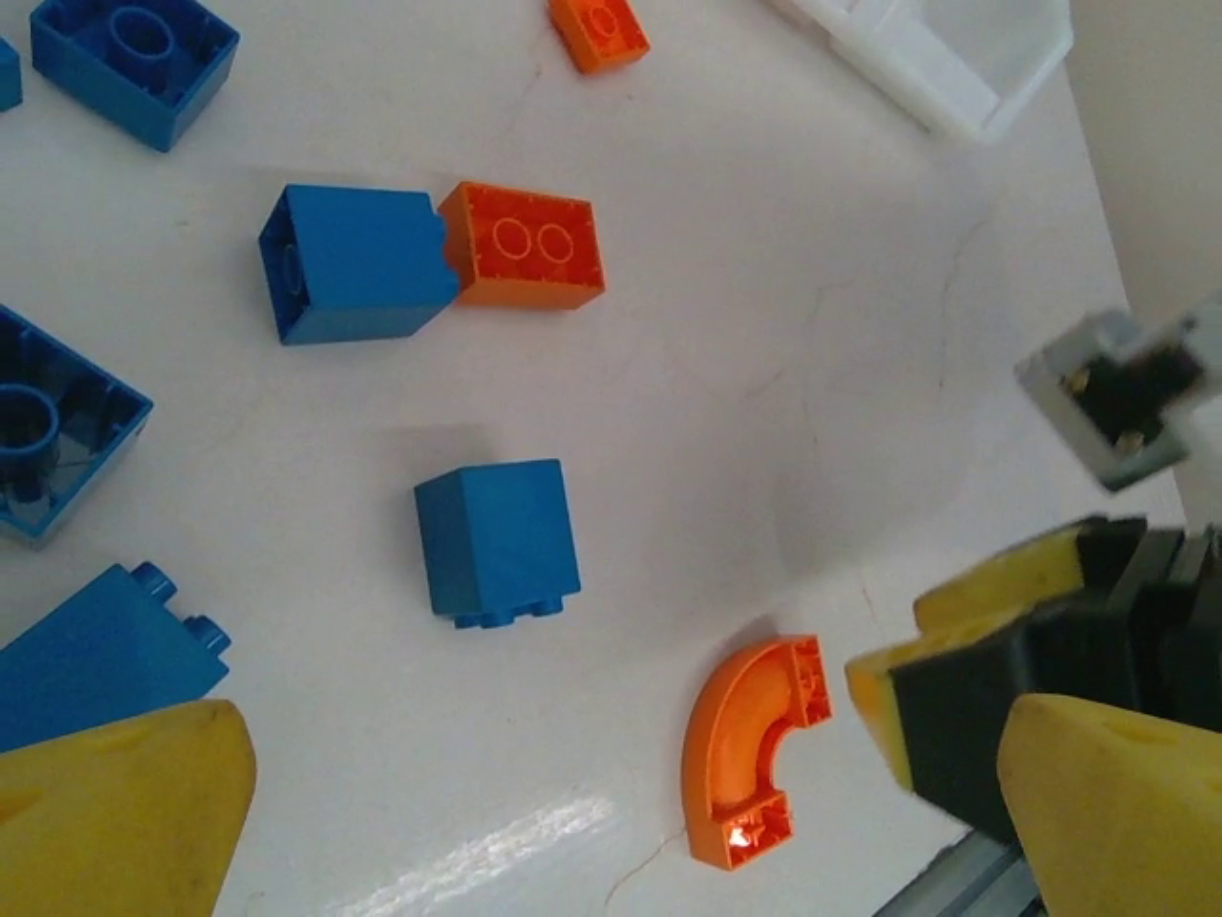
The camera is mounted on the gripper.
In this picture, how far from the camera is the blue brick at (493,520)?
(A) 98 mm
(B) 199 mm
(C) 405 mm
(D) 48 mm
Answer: B
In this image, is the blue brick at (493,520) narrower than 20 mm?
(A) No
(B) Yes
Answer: A
